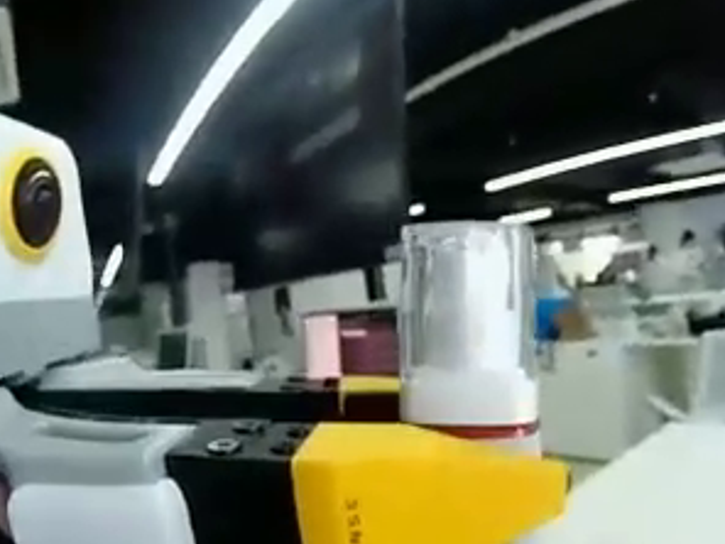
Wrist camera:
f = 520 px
Give the depth of pixel (162, 28) relative to the camera.
Answer:
around 8 ft
Give the depth of pixel (704, 525) relative to the camera.
Answer:
around 2 ft
Give the depth of pixel (718, 422) relative to the camera.
Answer:
around 5 ft
Give the depth of pixel (569, 209) relative to the camera.
Answer:
around 17 ft
Give the depth of pixel (292, 33) relative to the camera.
Answer:
around 10 ft
